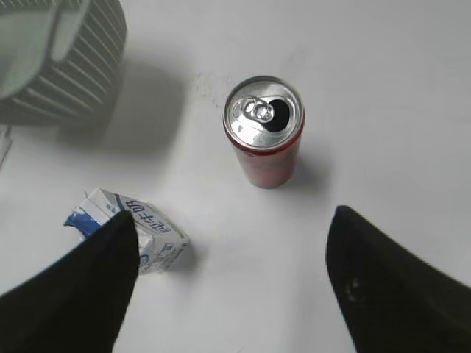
How far away from the fingertips is the can?
Options: 6 centimetres | 9 centimetres | 13 centimetres | 4 centimetres
13 centimetres
Side of the basket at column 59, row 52 with respect to the end effector: left or right?
Options: right | left
left
In this picture, how far from the camera is the basket?
Options: 60 centimetres | 28 centimetres
28 centimetres
